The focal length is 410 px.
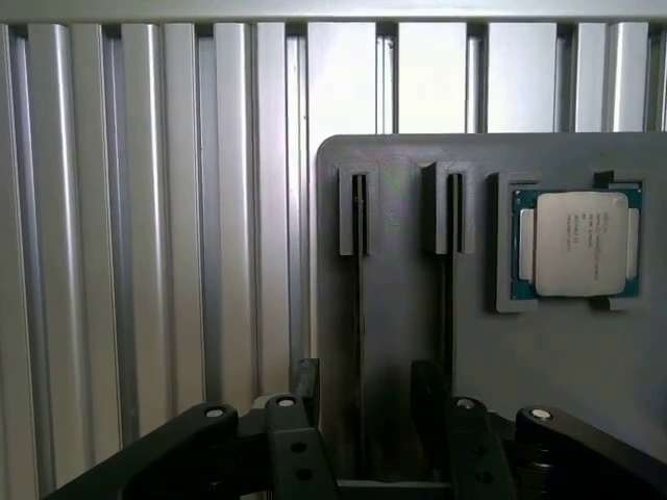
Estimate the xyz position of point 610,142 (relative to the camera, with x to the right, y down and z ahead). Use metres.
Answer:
(0.119, -0.048, 0.174)

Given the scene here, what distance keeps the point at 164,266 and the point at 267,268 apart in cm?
4.8

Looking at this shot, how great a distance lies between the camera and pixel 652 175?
166mm

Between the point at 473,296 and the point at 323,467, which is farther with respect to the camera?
the point at 473,296

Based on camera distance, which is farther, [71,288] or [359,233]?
[71,288]

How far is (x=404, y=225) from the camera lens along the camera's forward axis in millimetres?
176

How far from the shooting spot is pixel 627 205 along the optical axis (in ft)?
0.53

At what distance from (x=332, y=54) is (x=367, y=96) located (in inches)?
0.93

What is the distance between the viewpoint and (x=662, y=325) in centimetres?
17.9

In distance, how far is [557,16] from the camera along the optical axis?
0.587 ft

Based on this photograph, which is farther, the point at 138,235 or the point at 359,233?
the point at 138,235

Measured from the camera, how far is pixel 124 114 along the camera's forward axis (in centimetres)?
18.4

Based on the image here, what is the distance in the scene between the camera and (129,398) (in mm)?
191

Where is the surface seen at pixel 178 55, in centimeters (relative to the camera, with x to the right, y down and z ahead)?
(-6.8, -8.9, 18.1)

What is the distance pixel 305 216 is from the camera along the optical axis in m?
0.19

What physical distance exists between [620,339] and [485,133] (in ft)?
0.36

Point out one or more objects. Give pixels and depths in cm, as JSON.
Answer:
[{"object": "processor", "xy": [581, 243], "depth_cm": 16.3}]

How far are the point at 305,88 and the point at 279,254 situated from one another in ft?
0.25
